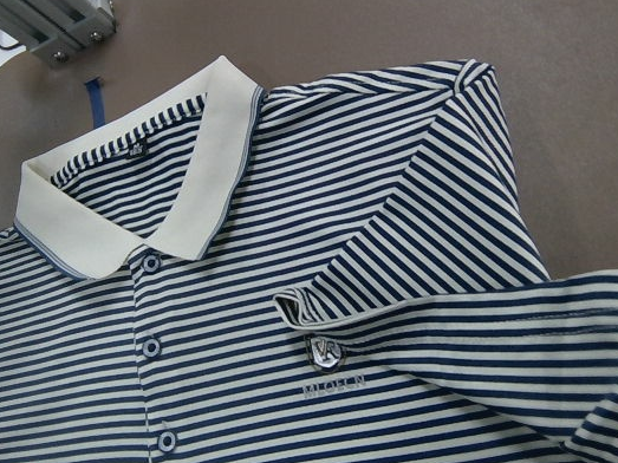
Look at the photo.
1. Pixel (350, 313) closer than 60 cm to the lens? Write 1 for yes and 0 for no.
1
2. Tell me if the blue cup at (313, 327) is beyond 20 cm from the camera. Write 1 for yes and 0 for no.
I can't find the blue cup in this picture.
3. Given 13 cm, is the buttons at (153, 347) nearer the camera than that? Write 1 for yes and 0 for no.
0
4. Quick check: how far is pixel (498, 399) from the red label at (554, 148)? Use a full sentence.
The camera can't see the red label from here.
5. Where in the image can you see the collar?
(117, 219)
6. Going by depth from the camera, is pixel (63, 148) the nearer one relative to pixel (397, 195)? Write 1 for yes and 0 for no.
0
